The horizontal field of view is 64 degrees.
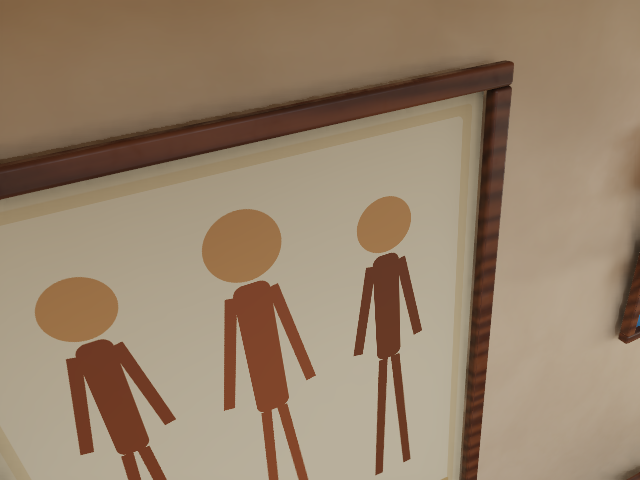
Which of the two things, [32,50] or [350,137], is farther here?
[350,137]

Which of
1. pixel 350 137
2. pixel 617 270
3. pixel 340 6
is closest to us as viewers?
pixel 340 6

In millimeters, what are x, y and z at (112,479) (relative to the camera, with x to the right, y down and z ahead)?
(-422, 487, 1045)

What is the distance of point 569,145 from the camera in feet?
3.992

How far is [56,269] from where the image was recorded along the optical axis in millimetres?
819

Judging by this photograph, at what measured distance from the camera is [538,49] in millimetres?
1061

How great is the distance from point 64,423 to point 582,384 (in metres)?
1.567

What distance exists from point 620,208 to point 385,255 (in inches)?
29.87

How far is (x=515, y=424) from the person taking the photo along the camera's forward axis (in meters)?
1.659

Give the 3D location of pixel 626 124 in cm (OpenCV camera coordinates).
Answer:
(75.5, -28.5, 126.6)

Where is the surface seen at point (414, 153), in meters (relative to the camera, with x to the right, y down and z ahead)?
(0.185, -0.169, 1.003)

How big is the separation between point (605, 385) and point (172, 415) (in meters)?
1.506

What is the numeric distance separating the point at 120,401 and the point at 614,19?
1287 mm

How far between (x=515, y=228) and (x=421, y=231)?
31.3 centimetres

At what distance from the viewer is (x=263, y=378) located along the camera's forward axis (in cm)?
109.3

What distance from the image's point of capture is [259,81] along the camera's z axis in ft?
2.813

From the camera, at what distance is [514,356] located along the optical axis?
1.495m

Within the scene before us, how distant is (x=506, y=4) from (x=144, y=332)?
0.918m

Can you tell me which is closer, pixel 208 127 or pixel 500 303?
pixel 208 127

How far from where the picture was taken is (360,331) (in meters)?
1.150

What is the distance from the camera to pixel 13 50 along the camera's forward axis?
704mm

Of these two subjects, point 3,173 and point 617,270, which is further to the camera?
point 617,270

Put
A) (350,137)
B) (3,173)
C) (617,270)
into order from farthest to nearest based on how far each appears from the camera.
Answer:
(617,270) > (350,137) > (3,173)
